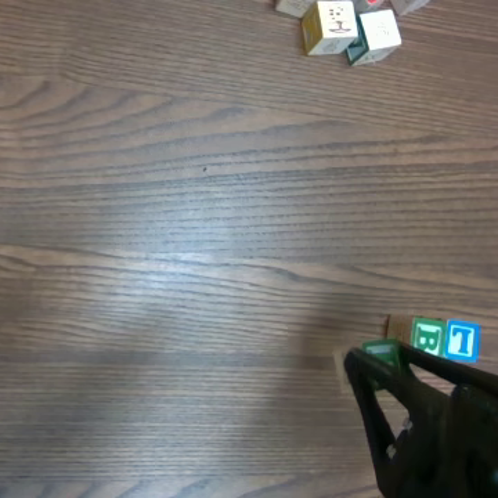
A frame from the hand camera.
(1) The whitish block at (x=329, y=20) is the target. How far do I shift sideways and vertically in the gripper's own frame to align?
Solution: right by 9.9 cm, then up by 8.0 cm
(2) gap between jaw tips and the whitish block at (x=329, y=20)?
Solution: around 34.0 cm
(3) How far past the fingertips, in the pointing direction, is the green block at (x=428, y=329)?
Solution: around 20.9 cm
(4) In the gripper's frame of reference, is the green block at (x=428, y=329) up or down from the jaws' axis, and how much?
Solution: down by 13.2 cm
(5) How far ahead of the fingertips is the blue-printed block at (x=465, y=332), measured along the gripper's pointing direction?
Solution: around 21.3 cm
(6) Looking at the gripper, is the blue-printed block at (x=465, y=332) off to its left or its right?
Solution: right
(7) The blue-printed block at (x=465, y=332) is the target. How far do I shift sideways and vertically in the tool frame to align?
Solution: right by 20.6 cm, then down by 13.8 cm
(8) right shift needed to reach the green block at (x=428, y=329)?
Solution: yes
